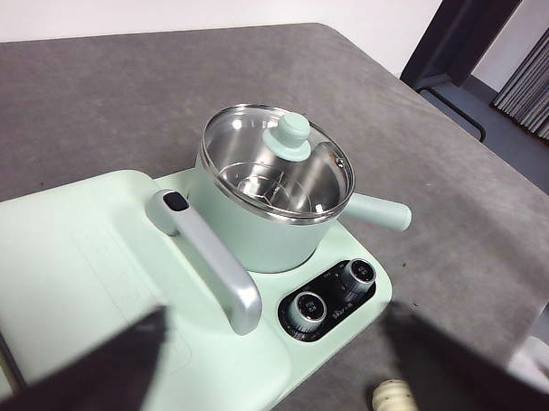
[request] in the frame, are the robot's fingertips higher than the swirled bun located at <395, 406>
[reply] Yes.
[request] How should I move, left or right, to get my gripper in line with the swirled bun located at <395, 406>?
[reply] Hmm, right.
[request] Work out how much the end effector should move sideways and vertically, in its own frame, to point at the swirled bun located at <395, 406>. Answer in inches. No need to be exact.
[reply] The gripper should go 4 in right and 9 in down.
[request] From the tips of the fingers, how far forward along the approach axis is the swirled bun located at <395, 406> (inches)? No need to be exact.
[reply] Around 8 in to go.
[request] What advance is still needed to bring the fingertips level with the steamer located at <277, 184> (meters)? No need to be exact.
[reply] Approx. 0.30 m.
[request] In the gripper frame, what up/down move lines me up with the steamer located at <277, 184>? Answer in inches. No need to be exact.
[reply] In gripper coordinates, the vertical correction needed to align with the steamer located at <277, 184> is 2 in down.
